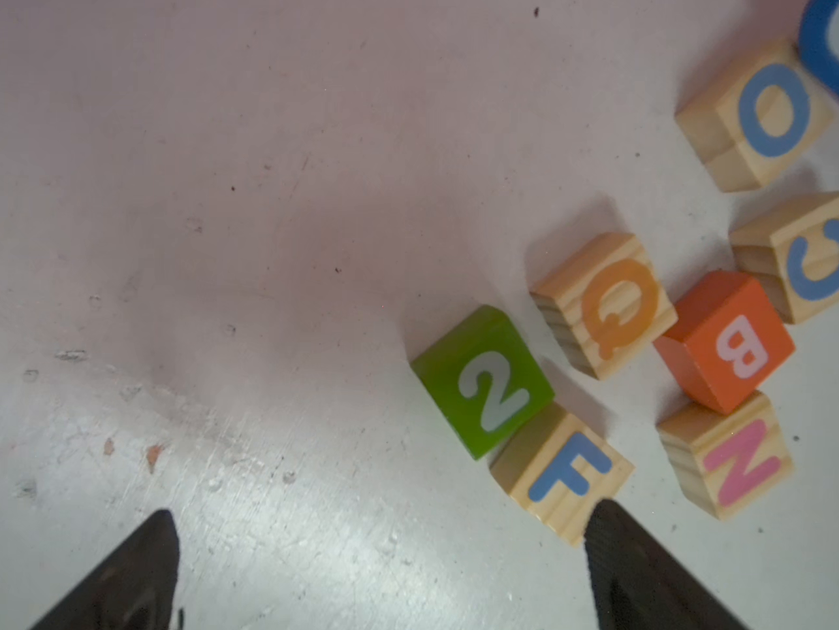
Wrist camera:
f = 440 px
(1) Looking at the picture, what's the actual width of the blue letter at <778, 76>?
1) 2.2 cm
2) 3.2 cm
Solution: 1)
